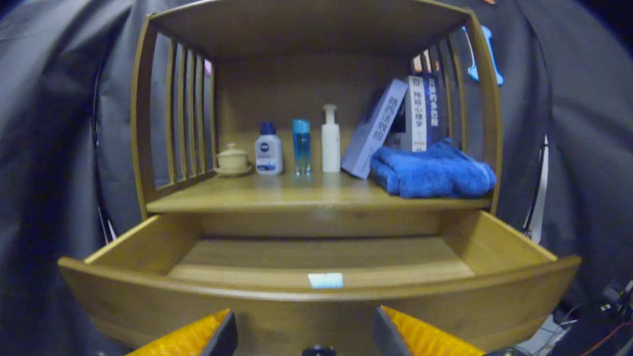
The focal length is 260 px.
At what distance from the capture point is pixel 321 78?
0.653 meters

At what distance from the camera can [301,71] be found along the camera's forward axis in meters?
0.648

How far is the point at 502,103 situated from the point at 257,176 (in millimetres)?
847

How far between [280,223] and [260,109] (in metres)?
0.371

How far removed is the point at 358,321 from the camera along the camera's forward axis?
0.140 meters

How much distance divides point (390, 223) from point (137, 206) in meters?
0.676

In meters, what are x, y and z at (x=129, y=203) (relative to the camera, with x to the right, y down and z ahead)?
(-0.543, 0.064, 0.612)

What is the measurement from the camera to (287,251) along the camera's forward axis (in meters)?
0.435

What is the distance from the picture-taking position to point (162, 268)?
0.321 metres

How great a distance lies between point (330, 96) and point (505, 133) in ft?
2.024

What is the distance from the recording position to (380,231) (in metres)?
0.481

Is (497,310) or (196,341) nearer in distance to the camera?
(196,341)

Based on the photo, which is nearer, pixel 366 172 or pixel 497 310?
pixel 497 310

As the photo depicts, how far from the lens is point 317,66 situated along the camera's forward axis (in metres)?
0.647

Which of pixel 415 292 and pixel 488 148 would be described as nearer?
pixel 415 292

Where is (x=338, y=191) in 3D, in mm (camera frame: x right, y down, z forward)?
(35, 23, 411)

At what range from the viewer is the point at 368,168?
517 millimetres

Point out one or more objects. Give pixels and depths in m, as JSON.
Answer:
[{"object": "small lidded jar", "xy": [231, 158], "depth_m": 0.573}, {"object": "cabinet", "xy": [316, 110], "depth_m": 0.666}, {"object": "folded blue towel", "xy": [431, 172], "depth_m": 0.338}, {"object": "wooden drawer", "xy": [316, 292], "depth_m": 0.143}, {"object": "countertop", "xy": [268, 196], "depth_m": 0.373}]
